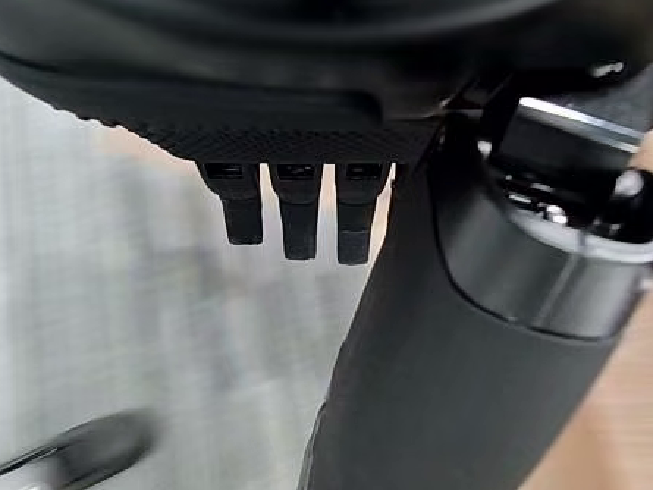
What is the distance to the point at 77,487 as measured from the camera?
513 mm

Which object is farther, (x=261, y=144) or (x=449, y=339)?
(x=261, y=144)

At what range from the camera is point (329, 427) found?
97mm

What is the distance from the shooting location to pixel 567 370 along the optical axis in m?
0.06

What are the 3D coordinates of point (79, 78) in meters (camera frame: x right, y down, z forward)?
(-0.031, -0.021, 0.056)

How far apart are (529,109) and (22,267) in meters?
0.65

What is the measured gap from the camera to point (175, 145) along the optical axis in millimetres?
92

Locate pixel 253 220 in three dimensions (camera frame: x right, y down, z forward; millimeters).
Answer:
(-27, -9, 164)

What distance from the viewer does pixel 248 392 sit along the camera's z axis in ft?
2.05

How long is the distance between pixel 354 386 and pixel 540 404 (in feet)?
0.11

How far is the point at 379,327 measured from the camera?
7.8cm

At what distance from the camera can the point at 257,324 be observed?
0.66 meters

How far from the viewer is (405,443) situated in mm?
80

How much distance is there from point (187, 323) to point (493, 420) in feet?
1.96

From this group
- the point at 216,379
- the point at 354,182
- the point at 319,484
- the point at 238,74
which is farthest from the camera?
the point at 216,379

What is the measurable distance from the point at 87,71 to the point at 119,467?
1.957ft

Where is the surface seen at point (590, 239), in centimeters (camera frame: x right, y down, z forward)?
(3.3, -0.1, 5.5)

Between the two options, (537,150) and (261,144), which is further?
(261,144)

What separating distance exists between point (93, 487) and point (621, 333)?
615mm

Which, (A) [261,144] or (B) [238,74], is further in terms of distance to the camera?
(A) [261,144]

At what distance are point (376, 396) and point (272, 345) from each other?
595mm

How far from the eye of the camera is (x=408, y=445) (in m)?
0.08

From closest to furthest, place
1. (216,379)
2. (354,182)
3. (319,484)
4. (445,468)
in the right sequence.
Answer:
(445,468) → (319,484) → (354,182) → (216,379)
